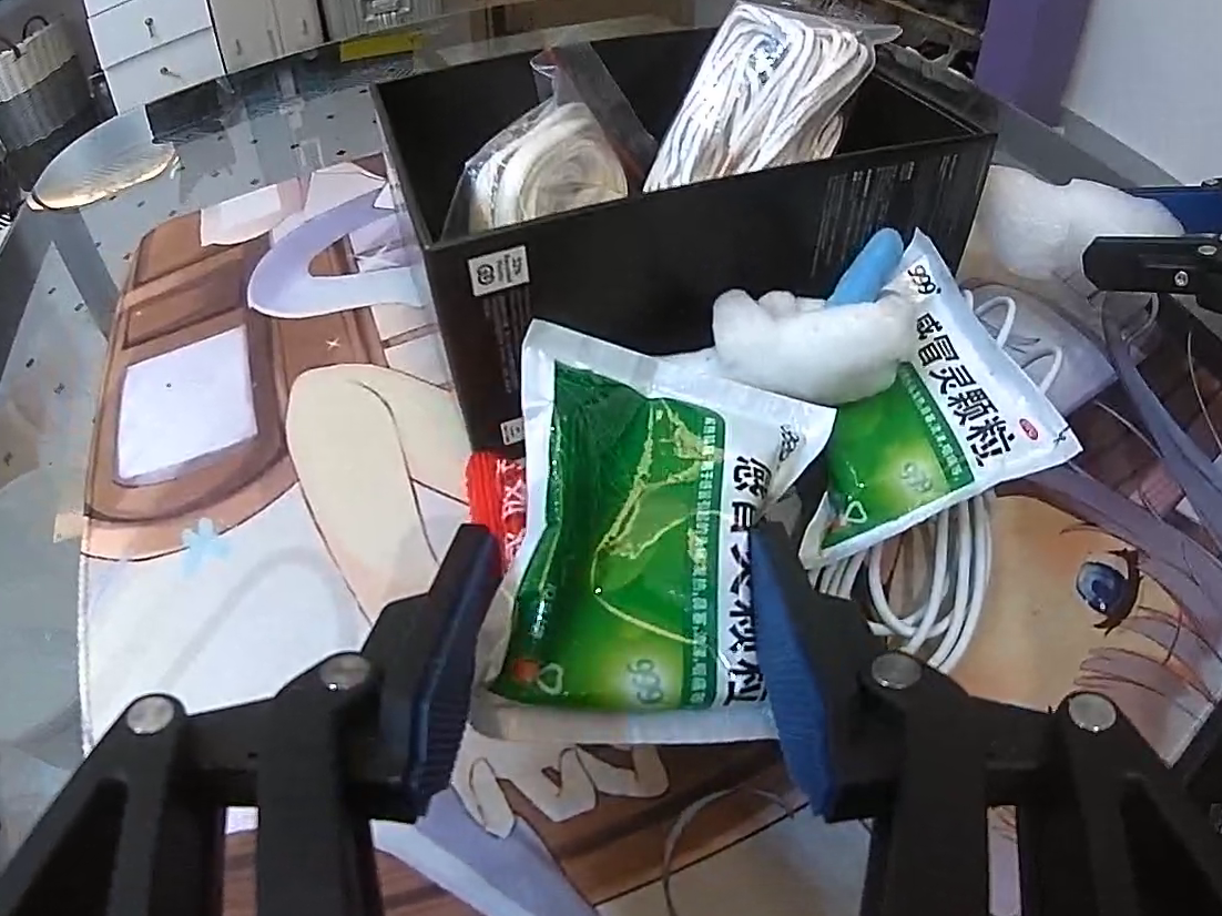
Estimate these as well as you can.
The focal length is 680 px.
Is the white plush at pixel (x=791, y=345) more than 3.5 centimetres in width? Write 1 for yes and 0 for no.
0
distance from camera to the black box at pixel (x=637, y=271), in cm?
The camera is 16.3 centimetres from the black box at pixel (x=637, y=271).
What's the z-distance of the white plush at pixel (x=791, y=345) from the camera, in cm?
I'd estimate 14.7 centimetres.
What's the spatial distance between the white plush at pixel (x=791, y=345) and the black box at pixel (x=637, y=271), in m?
The distance is about 0.041 metres.
